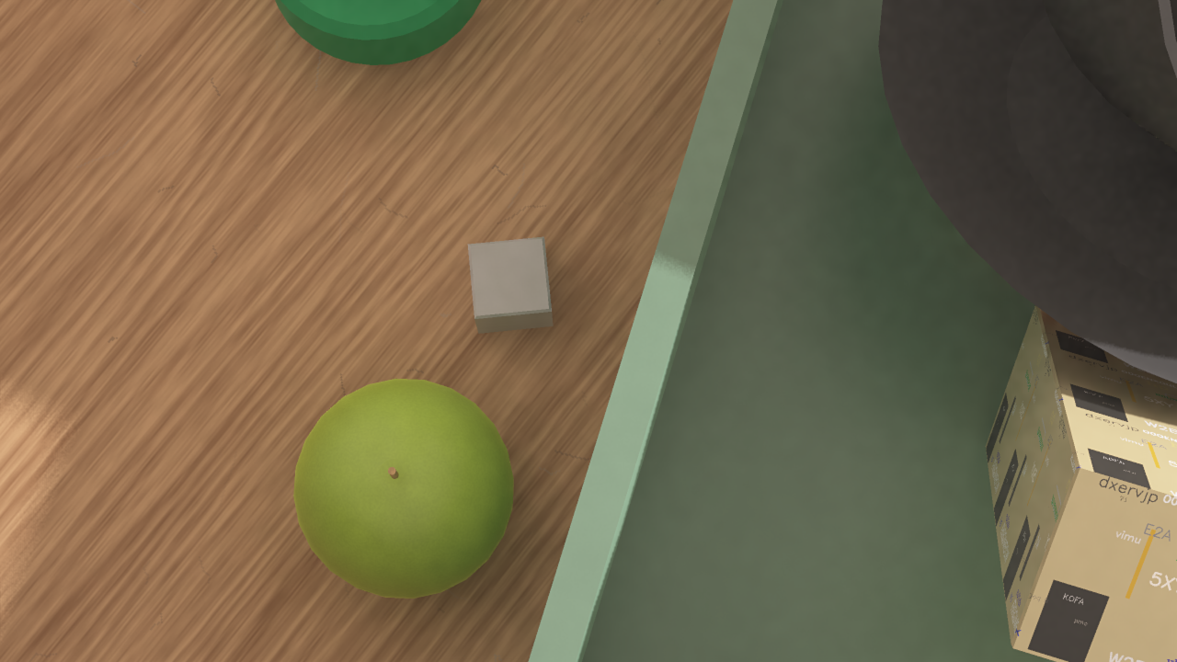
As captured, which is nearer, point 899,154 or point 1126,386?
point 1126,386

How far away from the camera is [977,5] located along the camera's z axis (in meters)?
0.662

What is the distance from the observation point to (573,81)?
734mm

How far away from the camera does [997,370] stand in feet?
2.326

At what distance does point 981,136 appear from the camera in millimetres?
631

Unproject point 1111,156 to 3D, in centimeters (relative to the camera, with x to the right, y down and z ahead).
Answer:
(16.9, -5.6, 64.5)

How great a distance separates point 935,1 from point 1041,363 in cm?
12.3

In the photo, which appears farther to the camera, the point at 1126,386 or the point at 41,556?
the point at 41,556

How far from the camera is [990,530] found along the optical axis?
69.7 centimetres

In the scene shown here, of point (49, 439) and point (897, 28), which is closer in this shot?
point (897, 28)

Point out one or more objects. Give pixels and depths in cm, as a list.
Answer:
- cube [510, 285]: 69.1 cm

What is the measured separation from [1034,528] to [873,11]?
0.802ft

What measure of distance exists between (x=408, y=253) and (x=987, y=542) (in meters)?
0.230

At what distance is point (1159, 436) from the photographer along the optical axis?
0.578 metres

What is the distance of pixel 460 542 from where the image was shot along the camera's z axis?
0.644m

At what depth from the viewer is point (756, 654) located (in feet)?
2.261

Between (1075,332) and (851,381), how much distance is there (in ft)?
0.448

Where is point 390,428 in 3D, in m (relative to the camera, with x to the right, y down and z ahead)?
(-0.064, 0.031, 0.642)
